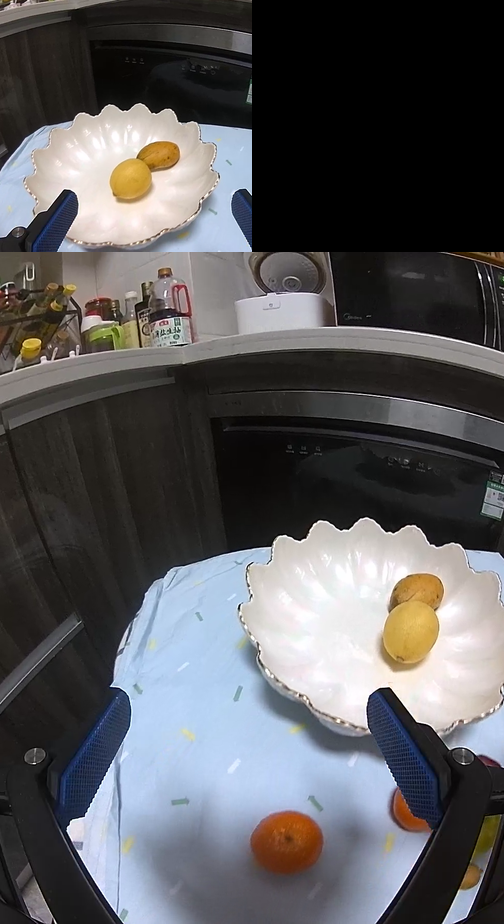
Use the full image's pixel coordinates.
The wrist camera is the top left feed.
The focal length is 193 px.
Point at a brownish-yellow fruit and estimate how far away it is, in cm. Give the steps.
Location: (158, 155)
Edges: (156, 142), (160, 169)
Apparent span = sqrt((160 - 156)^2 + (169 - 142)^2) = 27 px
Actual span: about 4.7 cm
Distance from the camera = focal length * actual span / apparent span = 193 * 4.7 / 27 = 33.6 cm
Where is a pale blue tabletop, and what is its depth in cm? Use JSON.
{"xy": [239, 157], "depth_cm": 34.7}
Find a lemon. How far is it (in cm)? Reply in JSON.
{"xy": [130, 178], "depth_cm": 25.2}
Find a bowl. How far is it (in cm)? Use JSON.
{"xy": [76, 157], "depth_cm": 33.5}
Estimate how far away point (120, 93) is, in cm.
66.2
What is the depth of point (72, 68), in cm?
63.5
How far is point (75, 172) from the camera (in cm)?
31.7
